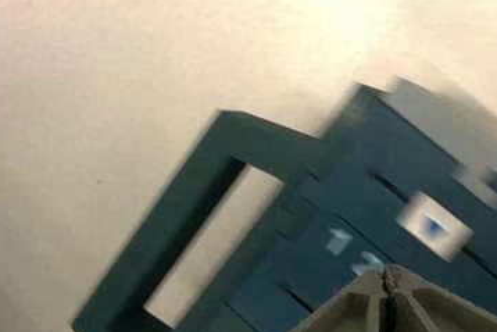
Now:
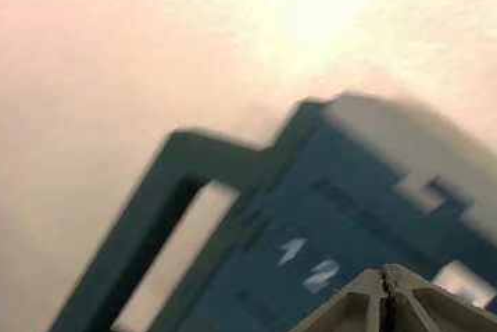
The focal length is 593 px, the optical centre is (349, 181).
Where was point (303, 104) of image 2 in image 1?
[359, 88]
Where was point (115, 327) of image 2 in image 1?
[151, 309]
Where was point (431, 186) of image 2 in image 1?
[486, 182]
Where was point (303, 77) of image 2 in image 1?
[348, 65]
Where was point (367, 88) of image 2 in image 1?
[414, 79]
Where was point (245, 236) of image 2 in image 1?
[290, 224]
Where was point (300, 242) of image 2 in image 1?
[348, 233]
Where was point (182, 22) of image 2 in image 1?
[224, 5]
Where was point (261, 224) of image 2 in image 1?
[308, 212]
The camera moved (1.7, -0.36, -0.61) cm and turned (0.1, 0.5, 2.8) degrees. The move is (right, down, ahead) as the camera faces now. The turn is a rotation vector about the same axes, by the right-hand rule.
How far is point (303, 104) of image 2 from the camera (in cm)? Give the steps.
In image 1: (359, 88)
Lens distortion: small
Corrected for the turn = (359, 88) rotated by (-0.1, -0.5, -2.8) degrees = (349, 89)
Parallax in x = 349 - 303 = 46 px
Pixels from centre = 349 - 349 = 0 px
Depth = (focal length * move right - pixels from centre * move ahead) / parallax = (593 * 1.7 - 0 * (-0.61)) / 46 = (1008.1 - 0) / 46 = 1008.1 / 46 = 21.9 cm
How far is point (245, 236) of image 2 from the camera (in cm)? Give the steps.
In image 1: (290, 224)
Lens distortion: small
Corrected for the turn = (290, 224) rotated by (-0.1, -0.5, -2.8) degrees = (287, 228)
Parallax in x = 287 - 245 = 42 px
Pixels from centre = 287 - 349 = -62 px
Depth = (focal length * move right - pixels from centre * move ahead) / parallax = (593 * 1.7 - (-62) * (-0.61)) / 42 = (1008.1 - 37.82) / 42 = 970.28 / 42 = 23.1 cm
